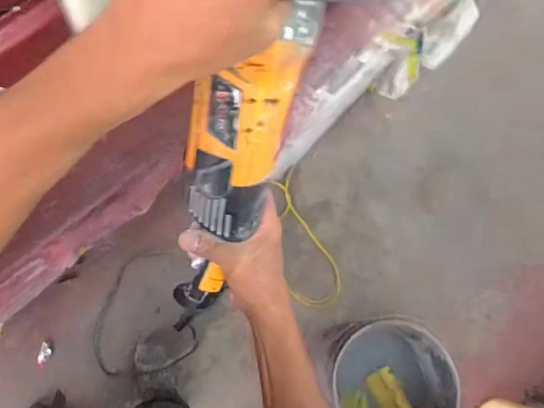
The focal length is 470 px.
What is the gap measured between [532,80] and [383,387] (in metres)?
1.133

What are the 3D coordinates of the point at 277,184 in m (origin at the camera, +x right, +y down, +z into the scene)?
(0.006, -0.059, 1.449)

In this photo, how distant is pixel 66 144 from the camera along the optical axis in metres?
0.238

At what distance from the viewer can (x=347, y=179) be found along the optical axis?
1.590 metres

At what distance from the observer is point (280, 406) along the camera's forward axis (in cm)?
45.7

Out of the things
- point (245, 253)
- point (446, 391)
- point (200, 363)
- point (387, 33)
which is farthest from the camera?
point (200, 363)

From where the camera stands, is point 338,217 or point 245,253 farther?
point 338,217

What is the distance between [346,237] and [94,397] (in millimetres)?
872

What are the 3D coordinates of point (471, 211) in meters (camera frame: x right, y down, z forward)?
(0.571, 0.023, 1.536)

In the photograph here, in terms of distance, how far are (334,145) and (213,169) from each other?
1.209 metres

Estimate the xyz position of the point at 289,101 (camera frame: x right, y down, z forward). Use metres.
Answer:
(0.011, -0.084, 0.397)

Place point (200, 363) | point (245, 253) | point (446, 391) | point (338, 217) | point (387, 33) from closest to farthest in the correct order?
1. point (245, 253)
2. point (387, 33)
3. point (446, 391)
4. point (200, 363)
5. point (338, 217)

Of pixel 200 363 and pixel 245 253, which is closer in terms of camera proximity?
pixel 245 253

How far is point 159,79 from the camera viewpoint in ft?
0.814

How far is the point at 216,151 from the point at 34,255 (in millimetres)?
744

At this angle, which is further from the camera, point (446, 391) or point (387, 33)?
point (446, 391)

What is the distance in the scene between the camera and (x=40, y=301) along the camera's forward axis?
1.299 meters

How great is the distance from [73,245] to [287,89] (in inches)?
30.25

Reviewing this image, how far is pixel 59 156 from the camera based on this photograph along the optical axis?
9.41 inches

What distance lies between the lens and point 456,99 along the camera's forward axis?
5.264 feet

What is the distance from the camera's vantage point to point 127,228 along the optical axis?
4.456 feet

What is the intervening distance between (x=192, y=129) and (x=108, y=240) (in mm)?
1067

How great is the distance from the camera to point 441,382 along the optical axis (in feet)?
4.018
